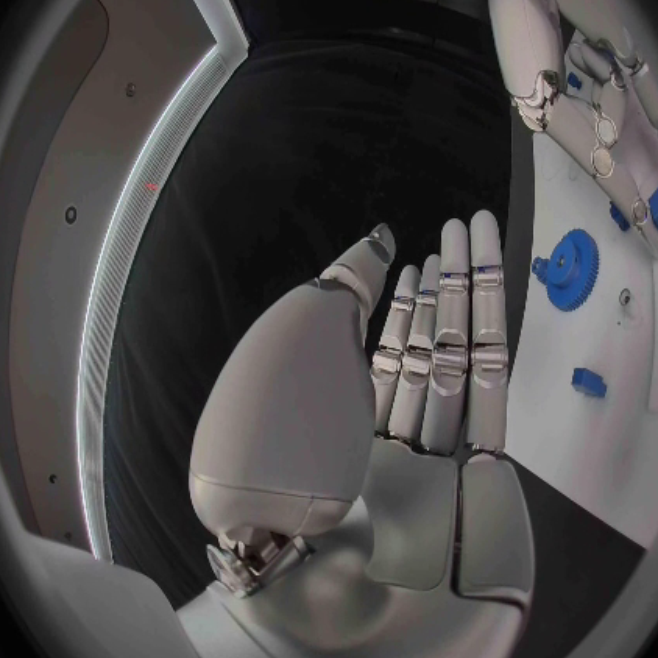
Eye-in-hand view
Q1. Out of the spot at pixel [477, 187] and the spot at pixel [339, 105], which is closer in?
A1. the spot at pixel [477, 187]

Q2. Which of the two, the spot at pixel [276, 251] or the spot at pixel [513, 337], is further from the camera?
A2. the spot at pixel [276, 251]

Q3. Estimate how far the spot at pixel [477, 187] lies from the spot at pixel [407, 117] in the physical scene.
A3. 30.1 cm

Q4. Estimate the camera's range to the spot at pixel [407, 117].
A4. 53.6 cm

Q5. In this image, is the spot at pixel [222, 314] over 200 cm away from the camera?
A5. nope

